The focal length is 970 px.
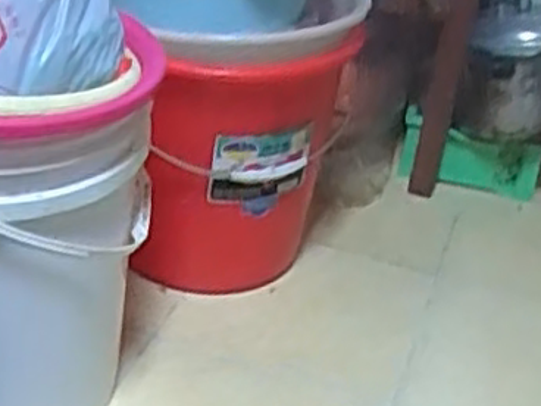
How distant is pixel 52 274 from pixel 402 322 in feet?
1.917

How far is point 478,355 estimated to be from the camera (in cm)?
127.2

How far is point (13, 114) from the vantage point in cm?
78.1

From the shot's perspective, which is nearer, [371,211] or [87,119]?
[87,119]

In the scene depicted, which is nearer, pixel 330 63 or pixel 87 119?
pixel 87 119

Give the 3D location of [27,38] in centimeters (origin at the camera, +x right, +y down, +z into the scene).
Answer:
(-20.8, -14.0, 80.8)

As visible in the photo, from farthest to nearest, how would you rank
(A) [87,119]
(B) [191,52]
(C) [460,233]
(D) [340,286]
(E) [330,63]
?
(C) [460,233], (D) [340,286], (E) [330,63], (B) [191,52], (A) [87,119]

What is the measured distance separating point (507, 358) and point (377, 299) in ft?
0.615

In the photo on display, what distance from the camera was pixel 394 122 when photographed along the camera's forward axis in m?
1.658

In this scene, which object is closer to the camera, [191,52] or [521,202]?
[191,52]

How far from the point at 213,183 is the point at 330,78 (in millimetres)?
191

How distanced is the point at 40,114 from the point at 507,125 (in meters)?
1.025

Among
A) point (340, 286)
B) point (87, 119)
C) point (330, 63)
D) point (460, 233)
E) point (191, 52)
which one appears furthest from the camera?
point (460, 233)

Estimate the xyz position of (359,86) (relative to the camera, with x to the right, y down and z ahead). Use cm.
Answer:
(14.2, -18.9, 158.8)

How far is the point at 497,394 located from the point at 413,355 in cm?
11.2

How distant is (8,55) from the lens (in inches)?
31.67

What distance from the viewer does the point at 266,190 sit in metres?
1.245

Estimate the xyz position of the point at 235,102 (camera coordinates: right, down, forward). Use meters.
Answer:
(-0.040, -0.115, 1.112)

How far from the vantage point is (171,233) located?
1211 mm

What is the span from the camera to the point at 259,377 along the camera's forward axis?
1.193 metres

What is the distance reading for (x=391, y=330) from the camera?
131.3 centimetres

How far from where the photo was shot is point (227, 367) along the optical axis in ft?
3.937

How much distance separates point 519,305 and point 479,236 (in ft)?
0.705
